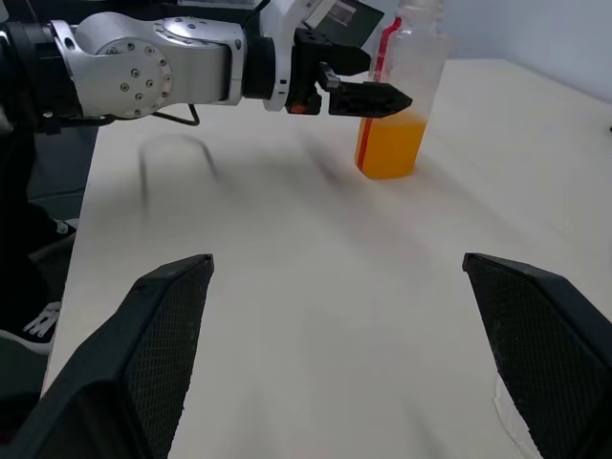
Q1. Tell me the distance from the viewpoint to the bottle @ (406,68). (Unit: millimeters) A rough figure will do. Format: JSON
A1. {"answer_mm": 317}

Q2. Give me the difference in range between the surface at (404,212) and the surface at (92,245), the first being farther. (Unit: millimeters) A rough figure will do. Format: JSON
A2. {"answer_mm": 53}

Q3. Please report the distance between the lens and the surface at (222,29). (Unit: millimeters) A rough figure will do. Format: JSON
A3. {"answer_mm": 278}

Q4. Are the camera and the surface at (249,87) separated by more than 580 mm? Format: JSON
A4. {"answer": false}

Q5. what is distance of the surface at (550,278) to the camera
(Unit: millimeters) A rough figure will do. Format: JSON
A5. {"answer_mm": 75}

